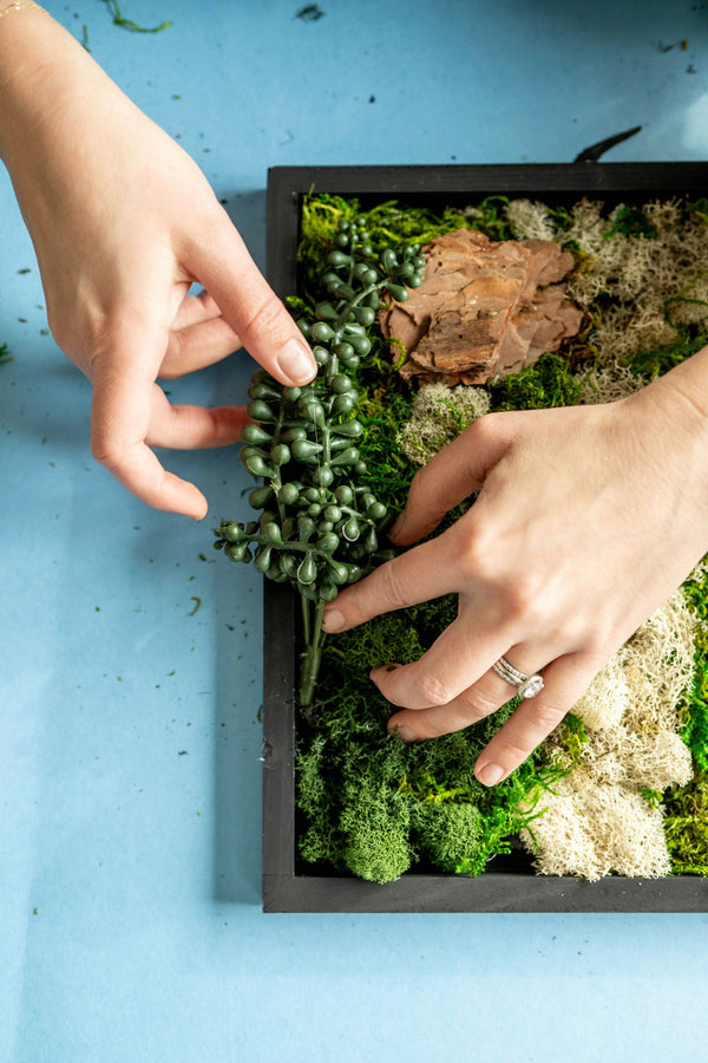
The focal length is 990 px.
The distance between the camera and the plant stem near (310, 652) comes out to 38 centimeters.
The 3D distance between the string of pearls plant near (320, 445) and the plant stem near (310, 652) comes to 8 centimeters.
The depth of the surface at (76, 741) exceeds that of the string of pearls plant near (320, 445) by 8 centimeters.
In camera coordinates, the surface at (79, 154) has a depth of 33 centimeters.
